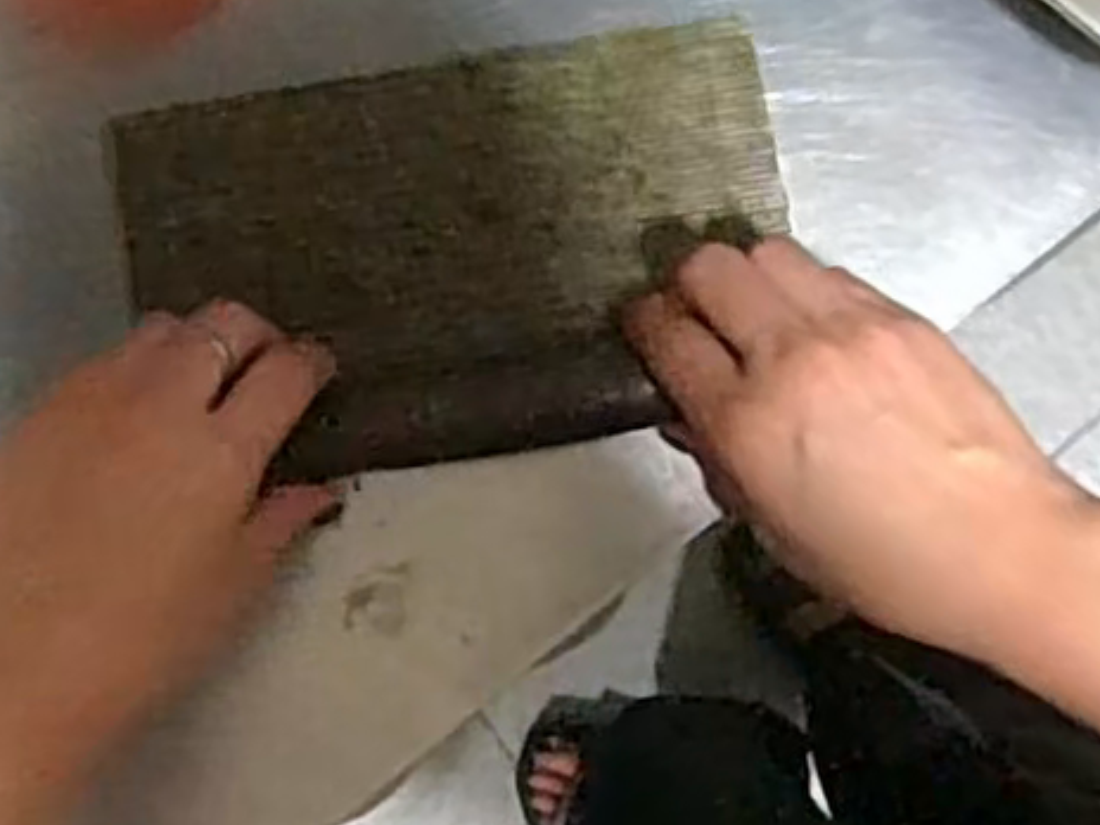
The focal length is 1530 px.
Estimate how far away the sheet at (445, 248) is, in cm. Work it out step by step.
Edge pixels: (132, 305), (788, 195)
Physical size ≈ 20.5 cm
Apparent size = √((788 - 132)² + (305 - 195)²) = 665 px
Depth = focal length × physical size / apparent size = 1530 × 20.5 / 665 = 47.2 cm
